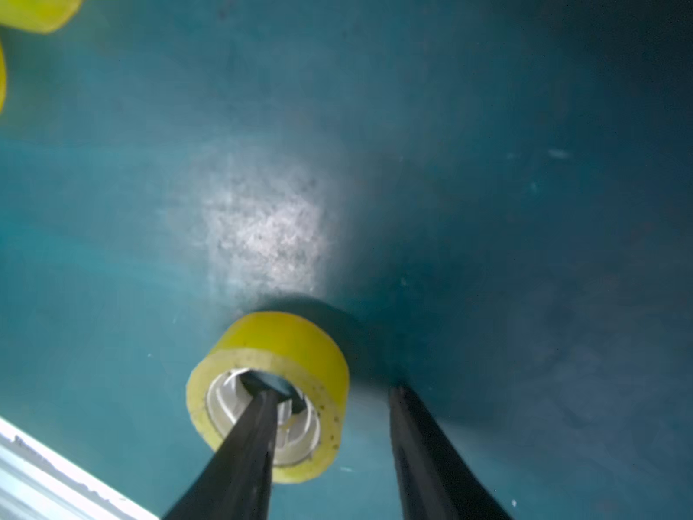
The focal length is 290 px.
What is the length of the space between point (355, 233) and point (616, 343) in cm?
7.5

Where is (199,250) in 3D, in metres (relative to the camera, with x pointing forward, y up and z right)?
(0.092, 0.003, -0.048)

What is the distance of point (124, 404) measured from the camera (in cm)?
12.0

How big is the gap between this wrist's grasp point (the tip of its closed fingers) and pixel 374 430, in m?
0.02

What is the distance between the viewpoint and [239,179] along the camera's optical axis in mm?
82

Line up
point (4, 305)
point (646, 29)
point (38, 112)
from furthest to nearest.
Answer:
1. point (4, 305)
2. point (38, 112)
3. point (646, 29)

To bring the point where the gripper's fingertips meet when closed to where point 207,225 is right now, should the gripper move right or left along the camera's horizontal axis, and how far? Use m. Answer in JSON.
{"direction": "left", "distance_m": 0.037}

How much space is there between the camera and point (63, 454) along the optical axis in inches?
5.42

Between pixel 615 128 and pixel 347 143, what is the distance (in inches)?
2.36

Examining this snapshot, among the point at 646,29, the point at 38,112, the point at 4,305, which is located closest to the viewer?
the point at 646,29

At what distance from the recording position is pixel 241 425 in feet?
0.25

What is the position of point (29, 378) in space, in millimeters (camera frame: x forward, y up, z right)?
(124, -51, -146)

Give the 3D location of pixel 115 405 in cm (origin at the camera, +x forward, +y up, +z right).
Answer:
(12.1, -5.9, -10.1)

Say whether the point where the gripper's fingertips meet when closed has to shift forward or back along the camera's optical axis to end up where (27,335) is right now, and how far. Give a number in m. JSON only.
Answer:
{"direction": "forward", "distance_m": 0.019}

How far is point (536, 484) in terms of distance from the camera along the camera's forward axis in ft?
0.34

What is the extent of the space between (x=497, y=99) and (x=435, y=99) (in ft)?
0.04

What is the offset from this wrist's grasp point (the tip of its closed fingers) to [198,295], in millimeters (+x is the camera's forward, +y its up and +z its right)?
(1, 37, -44)

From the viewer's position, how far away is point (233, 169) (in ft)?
0.27

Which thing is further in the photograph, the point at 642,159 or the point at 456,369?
the point at 456,369

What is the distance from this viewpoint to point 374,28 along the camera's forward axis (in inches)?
2.66

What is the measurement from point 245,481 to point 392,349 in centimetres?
5.1

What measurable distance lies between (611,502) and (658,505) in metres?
0.01

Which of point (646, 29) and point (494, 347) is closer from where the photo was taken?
point (646, 29)

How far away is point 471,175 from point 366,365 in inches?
2.43

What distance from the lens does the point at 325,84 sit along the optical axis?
72mm

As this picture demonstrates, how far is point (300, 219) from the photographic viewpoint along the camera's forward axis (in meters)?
0.08

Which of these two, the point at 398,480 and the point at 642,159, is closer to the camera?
the point at 642,159
